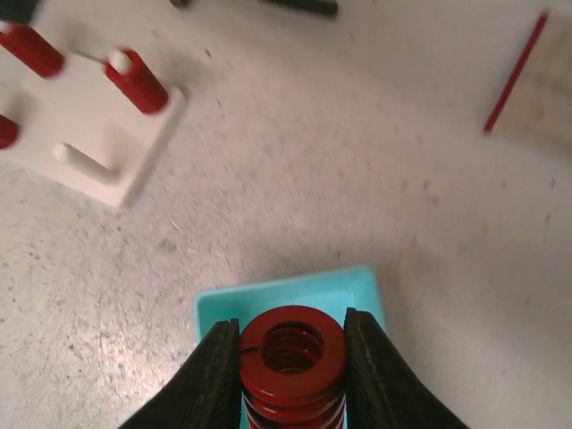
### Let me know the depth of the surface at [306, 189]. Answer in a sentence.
Relative to the camera, the surface at [306, 189] sits at a depth of 11.4in.

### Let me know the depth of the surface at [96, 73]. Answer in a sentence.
Relative to the camera, the surface at [96, 73] sits at a depth of 13.4in.

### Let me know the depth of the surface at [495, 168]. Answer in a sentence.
Relative to the camera, the surface at [495, 168] sits at a depth of 10.9in.

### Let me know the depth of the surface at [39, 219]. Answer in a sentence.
Relative to the camera, the surface at [39, 219] sits at a depth of 12.1in.

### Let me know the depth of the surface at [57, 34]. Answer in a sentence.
Relative to the camera, the surface at [57, 34] sits at a depth of 14.1in.

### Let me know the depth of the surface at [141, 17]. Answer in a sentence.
Relative to the camera, the surface at [141, 17] sits at a depth of 13.9in.

